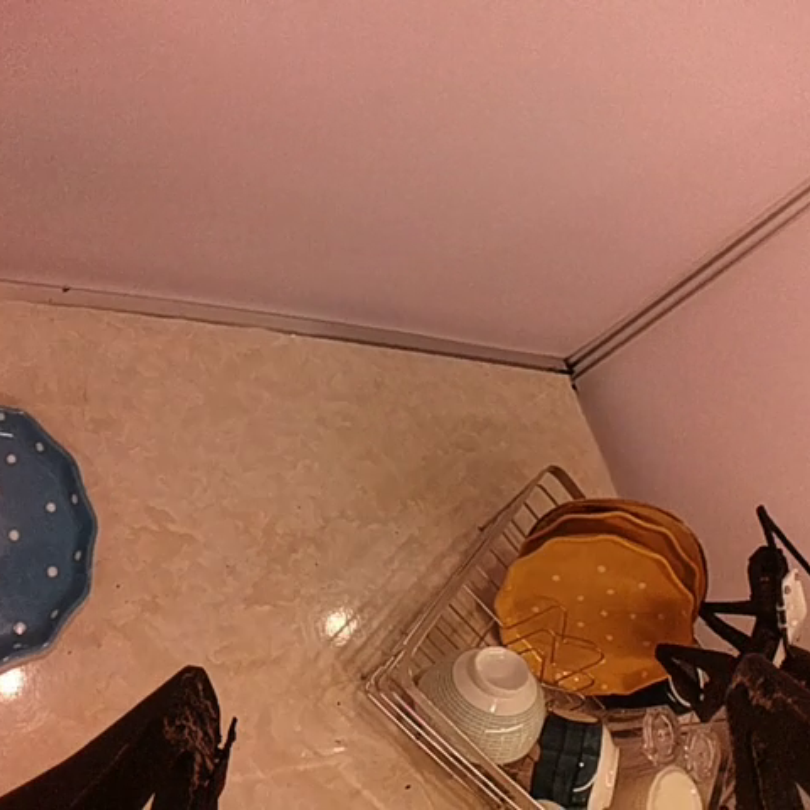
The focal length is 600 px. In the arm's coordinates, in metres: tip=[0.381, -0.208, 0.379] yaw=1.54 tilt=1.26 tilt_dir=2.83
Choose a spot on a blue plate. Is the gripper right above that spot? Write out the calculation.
Blue plate: at (10, 527)
Going straight down, the gripper lands at: (126, 758)
Gap right in the picture ≈ -0.121 m
Gap up in the picture ≈ 0.131 m
Picture right, in the arm's axes = (cos(yaw), sin(yaw)) = (cos(1.54), sin(1.54)) = (0.031, 1.000)
Picture up, in the arm's axes = (-sin(yaw), cos(yaw)) = (-1.000, 0.031)
Move = gap right × picture right + gap up × picture up = -0.121 × (0.031, 1.000) + 0.131 × (-1.000, 0.031) = (-0.135, -0.117) m
Target = tip + move = (0.381, -0.208) + (-0.135, -0.117) = (0.246, -0.325) m
Length of the move = √((-0.135)² + (-0.117)²) = 0.179 m
Lined up (within 0.02 m)? 0.179 ≥ 0.02, so no
